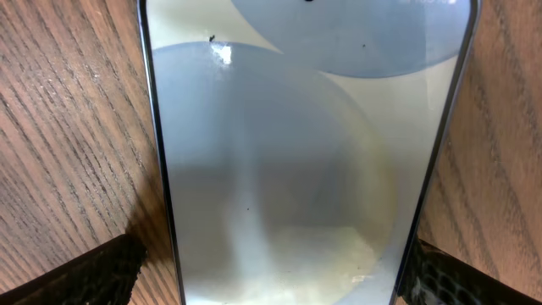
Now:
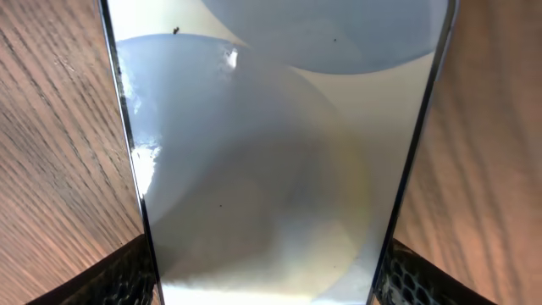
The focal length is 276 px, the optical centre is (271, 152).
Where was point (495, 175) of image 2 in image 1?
[491, 234]
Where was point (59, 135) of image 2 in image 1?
[47, 188]
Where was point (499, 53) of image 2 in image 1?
[490, 122]
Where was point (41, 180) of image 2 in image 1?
[21, 233]
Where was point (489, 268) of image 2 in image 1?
out of view
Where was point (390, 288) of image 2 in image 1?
on the gripper
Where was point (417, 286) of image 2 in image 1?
on the gripper
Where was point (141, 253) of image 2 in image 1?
on the gripper
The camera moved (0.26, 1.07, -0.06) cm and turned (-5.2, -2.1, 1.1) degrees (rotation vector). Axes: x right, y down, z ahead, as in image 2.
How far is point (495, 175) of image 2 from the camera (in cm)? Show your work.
Same point in image 1: (491, 234)
Lens distortion: small
Corrected for the turn = (491, 234) rotated by (5.2, 2.1, -1.1) degrees = (504, 205)
Disparity in y = 205 - 175 = 30 px
Pixels from centre = 205 - 152 = 53 px
Depth = (focal length × move down - pixels from centre × move ahead) / disparity = (276 × 1.07 - 53 × (-0.06)) / 30 = (295.32 - (-3.18)) / 30 = 298.5 / 30 = 9.9 cm
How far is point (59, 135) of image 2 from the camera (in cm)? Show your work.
Same point in image 1: (47, 188)
Lens distortion: small
Corrected for the turn = (47, 188) rotated by (5.2, 2.1, -1.1) degrees = (65, 166)
Disparity in y = 166 - 135 = 31 px
Pixels from centre = 166 - 152 = 14 px
Depth = (focal length × move down - pixels from centre × move ahead) / disparity = (276 × 1.07 - 14 × (-0.06)) / 31 = (295.32 - (-0.84)) / 31 = 296.16 / 31 = 9.6 cm
